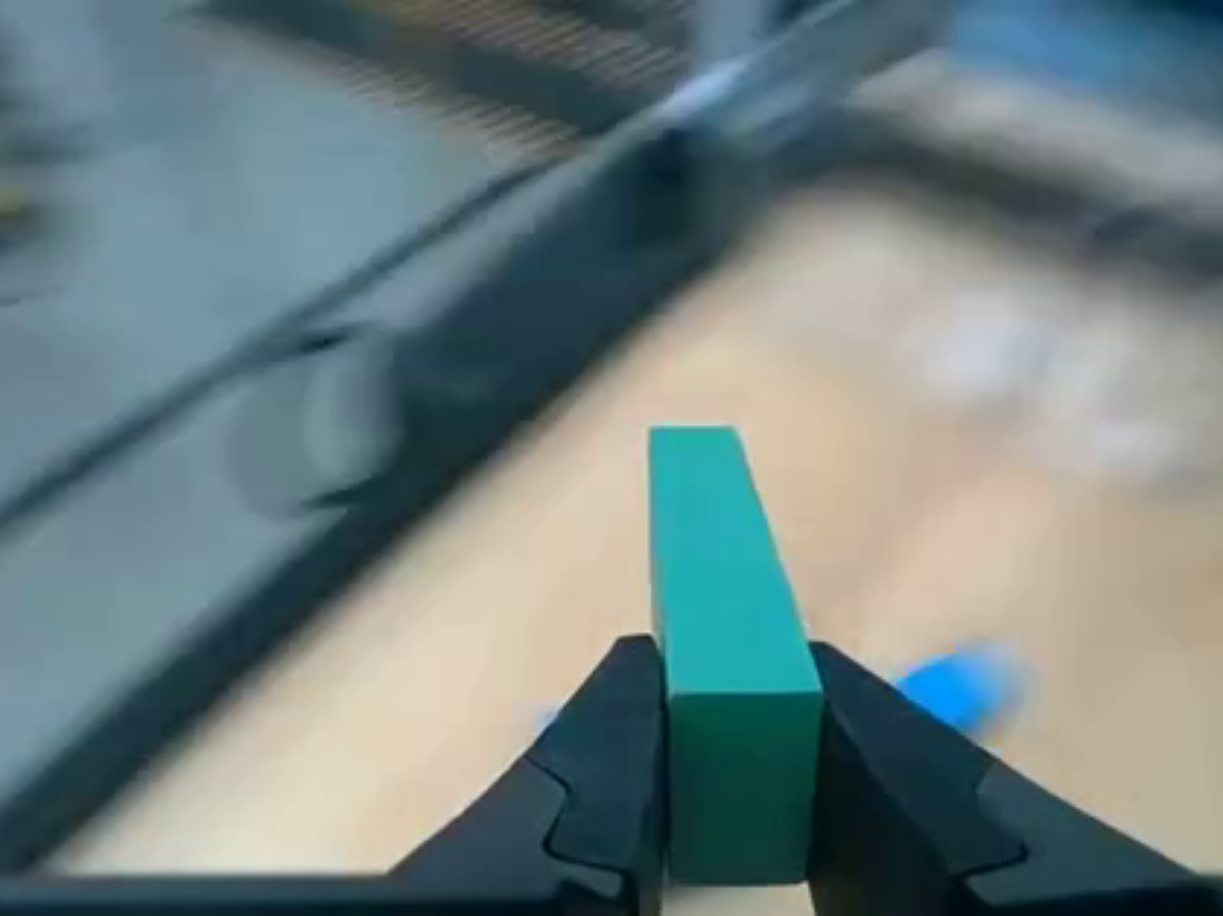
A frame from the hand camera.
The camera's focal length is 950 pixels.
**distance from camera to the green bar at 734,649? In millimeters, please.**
93 mm

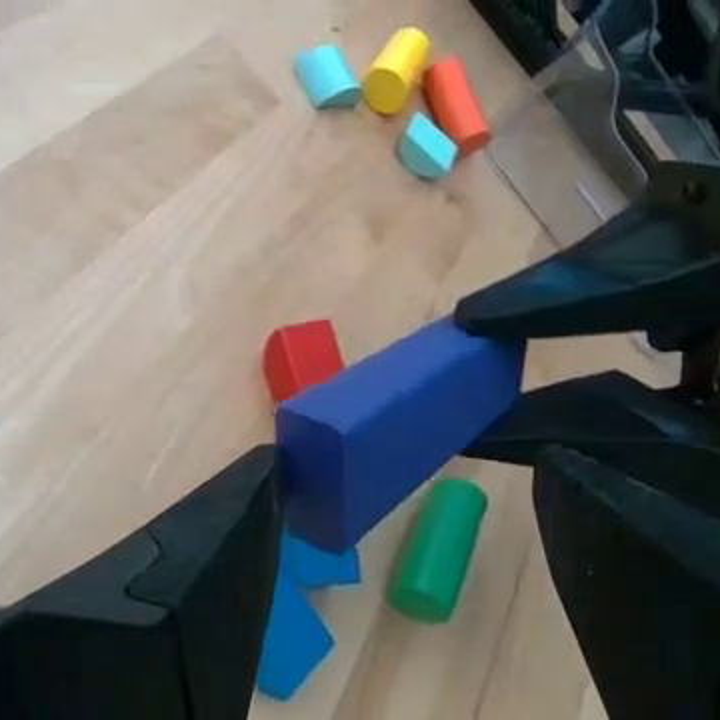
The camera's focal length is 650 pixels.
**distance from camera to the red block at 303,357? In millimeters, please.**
281 mm

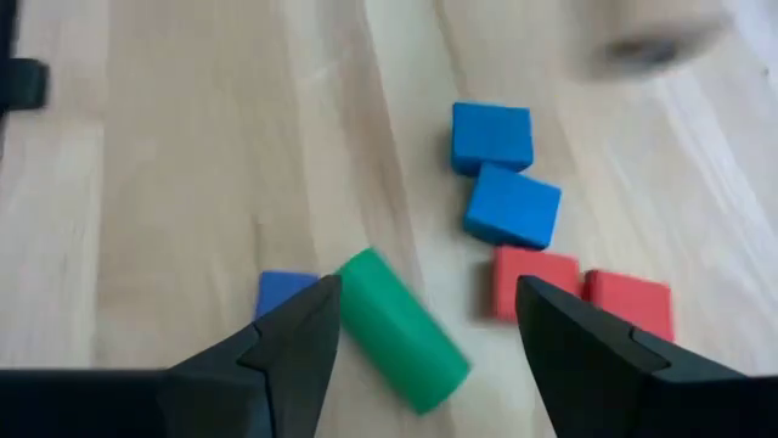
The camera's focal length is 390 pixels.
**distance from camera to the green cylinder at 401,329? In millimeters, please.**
148 mm

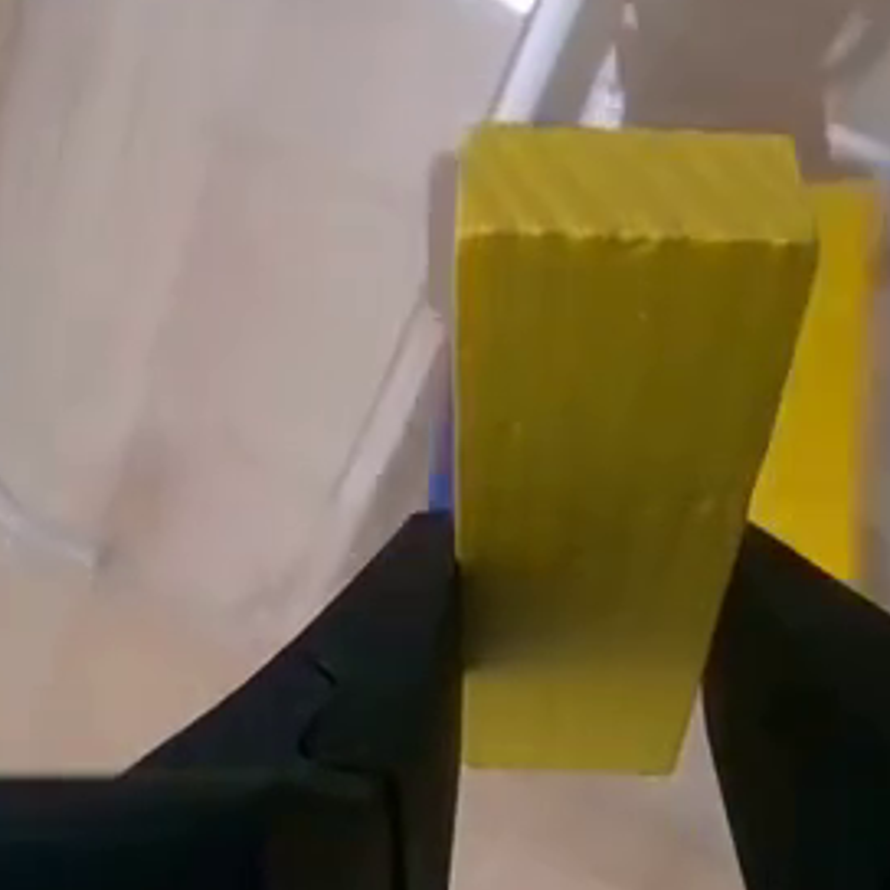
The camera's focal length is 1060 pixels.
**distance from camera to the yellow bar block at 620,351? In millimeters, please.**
72 mm

